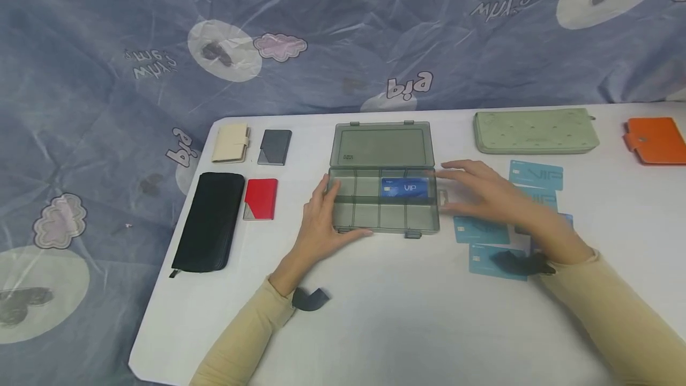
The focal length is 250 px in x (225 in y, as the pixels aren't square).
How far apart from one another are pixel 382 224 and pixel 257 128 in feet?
1.279

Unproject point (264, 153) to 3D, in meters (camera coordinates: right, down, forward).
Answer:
(-0.159, -0.098, 0.566)

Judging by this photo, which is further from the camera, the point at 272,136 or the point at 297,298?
the point at 272,136

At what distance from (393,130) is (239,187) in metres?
0.353

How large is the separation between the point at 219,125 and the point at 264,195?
0.252m

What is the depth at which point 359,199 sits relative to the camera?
1.613 feet

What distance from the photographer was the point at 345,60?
475 mm

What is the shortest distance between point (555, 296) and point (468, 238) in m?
0.134

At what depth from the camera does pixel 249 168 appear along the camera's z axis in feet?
1.863

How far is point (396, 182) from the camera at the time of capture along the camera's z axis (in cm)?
49.3

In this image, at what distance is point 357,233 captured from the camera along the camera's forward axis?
430 millimetres

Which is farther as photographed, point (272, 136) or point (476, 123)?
point (272, 136)

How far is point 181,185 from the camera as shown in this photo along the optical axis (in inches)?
23.19

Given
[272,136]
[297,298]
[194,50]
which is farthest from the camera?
[272,136]

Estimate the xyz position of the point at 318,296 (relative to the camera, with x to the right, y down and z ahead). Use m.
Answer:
(-0.028, 0.187, 0.414)

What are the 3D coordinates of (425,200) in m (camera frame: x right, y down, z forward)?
(0.166, 0.016, 0.470)

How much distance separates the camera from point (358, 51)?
1.496 feet

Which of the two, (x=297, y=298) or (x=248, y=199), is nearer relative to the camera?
(x=297, y=298)

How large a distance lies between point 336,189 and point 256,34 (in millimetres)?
329

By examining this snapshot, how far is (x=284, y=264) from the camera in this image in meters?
0.419

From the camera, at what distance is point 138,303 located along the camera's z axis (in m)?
0.475

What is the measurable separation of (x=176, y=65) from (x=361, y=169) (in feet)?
1.424

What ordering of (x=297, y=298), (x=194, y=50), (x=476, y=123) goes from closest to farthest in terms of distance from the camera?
(x=297, y=298), (x=194, y=50), (x=476, y=123)
